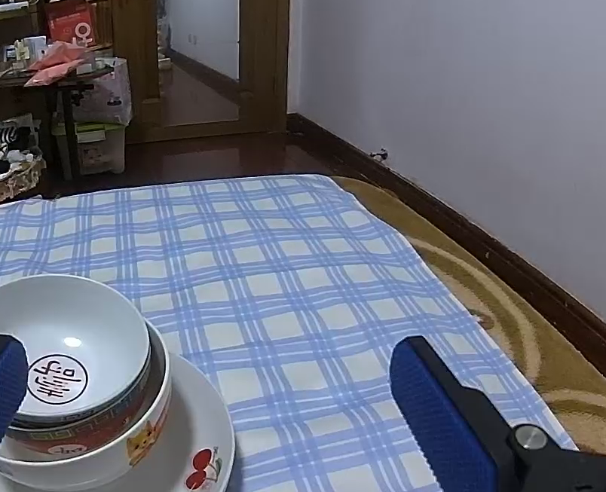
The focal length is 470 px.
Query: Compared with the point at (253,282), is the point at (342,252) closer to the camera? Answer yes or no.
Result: No
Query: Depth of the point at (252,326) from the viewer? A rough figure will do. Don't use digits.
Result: Thirty-nine centimetres
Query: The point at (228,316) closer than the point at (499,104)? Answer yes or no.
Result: Yes
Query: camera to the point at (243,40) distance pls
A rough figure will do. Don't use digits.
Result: Two hundred five centimetres
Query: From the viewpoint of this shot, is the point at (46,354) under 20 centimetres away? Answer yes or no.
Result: No
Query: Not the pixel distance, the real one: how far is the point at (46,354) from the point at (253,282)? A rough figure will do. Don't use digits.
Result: Twenty-two centimetres
